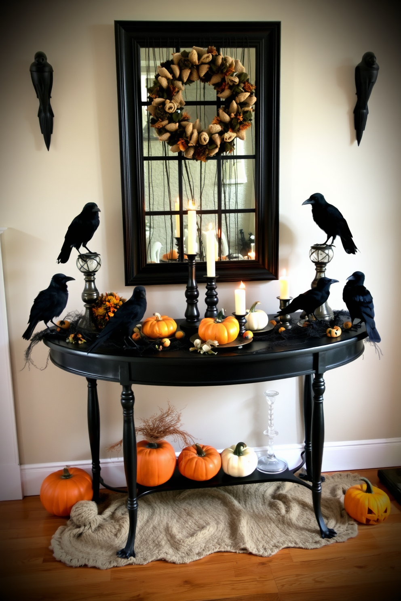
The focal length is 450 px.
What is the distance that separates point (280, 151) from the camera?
211cm

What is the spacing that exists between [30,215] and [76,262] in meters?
0.29

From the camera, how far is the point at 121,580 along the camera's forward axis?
1696 millimetres

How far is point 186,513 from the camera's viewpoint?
6.73ft

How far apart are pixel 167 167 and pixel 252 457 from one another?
1.37 metres

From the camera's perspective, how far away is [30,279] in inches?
82.7

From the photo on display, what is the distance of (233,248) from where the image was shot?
2148mm

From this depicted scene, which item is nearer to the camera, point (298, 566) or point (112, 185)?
point (298, 566)

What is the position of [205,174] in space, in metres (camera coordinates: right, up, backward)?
(0.02, 0.59, -2.08)

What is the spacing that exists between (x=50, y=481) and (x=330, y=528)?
4.15 feet

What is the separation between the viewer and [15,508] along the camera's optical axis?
7.05ft

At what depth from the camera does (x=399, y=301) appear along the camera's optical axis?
2.31 metres

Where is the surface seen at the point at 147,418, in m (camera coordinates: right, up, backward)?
(-0.27, -0.59, -2.25)

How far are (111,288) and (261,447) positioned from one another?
44.6 inches

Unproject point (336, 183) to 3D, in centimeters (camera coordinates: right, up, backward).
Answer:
(66, 57, -217)

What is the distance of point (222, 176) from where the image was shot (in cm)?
209

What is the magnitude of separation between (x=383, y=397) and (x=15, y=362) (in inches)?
74.5

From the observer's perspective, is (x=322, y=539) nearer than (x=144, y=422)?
Yes

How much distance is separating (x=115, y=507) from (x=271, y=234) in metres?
1.48

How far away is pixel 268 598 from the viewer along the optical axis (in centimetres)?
160
